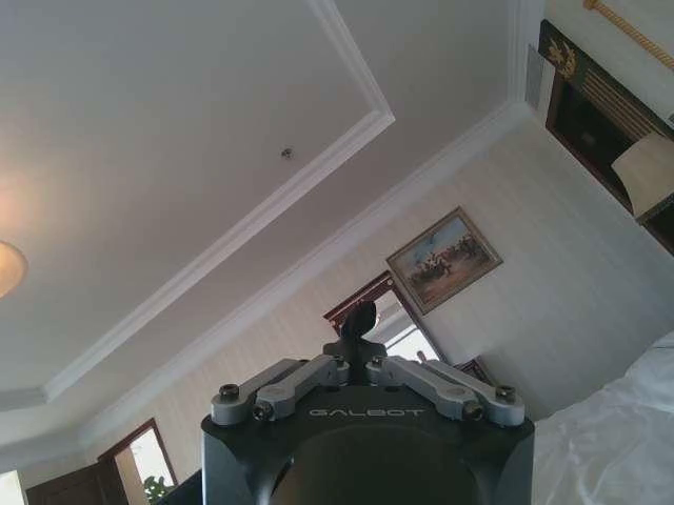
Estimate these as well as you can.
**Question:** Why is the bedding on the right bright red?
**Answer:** It isn't red; it's white.

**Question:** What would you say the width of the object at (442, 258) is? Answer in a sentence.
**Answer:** From the image, the width of the object at (442, 258) is estimated at 0.81 m.

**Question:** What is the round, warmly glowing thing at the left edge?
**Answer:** A lamp or light fixture.

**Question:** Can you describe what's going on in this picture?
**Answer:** This is a tilted view of a room with pale walls and a white ceiling edged with molding. A dark gripper sits at the bottom of the frame, with a framed picture on the wall behind it and white fabric on the right. A warm, glowing light is partly visible at the left edge.

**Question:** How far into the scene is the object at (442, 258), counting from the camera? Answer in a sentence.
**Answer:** Looking through the camera, the object at (442, 258) is about 3.48 m away.

